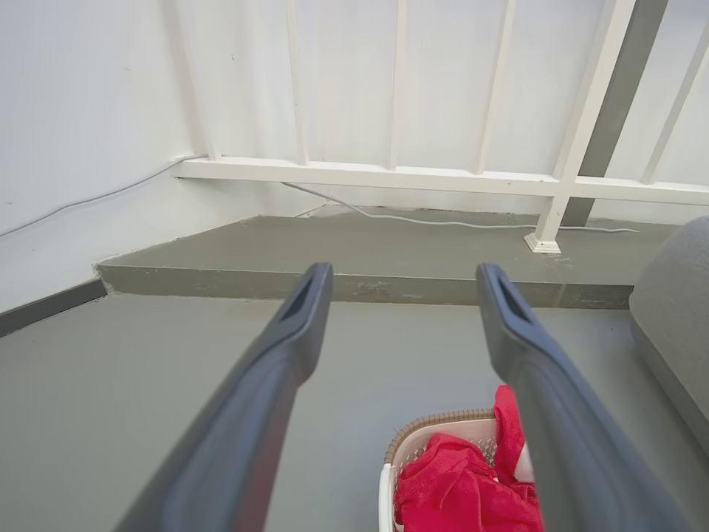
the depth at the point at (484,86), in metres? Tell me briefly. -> Depth: 0.890m.
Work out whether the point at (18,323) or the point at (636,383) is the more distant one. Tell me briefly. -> The more distant is the point at (18,323).
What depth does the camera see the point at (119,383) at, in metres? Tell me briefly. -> Estimated at 0.663m.
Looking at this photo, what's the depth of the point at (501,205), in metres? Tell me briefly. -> Around 1.030m.
